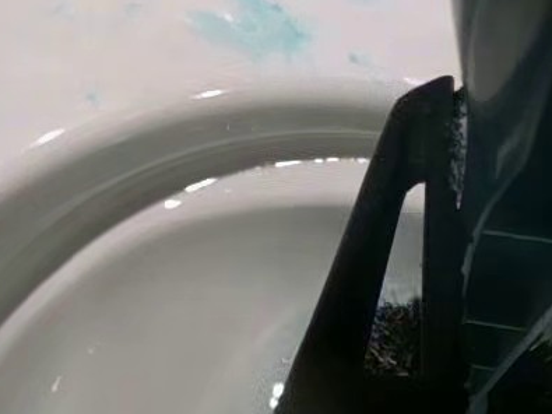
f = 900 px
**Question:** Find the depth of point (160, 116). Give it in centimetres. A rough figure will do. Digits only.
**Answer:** 23

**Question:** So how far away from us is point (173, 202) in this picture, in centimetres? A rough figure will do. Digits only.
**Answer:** 27

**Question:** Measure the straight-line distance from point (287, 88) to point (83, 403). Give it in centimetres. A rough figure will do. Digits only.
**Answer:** 15

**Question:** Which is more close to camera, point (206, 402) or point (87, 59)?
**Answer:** point (87, 59)

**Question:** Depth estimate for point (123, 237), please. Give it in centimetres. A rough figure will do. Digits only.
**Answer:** 28

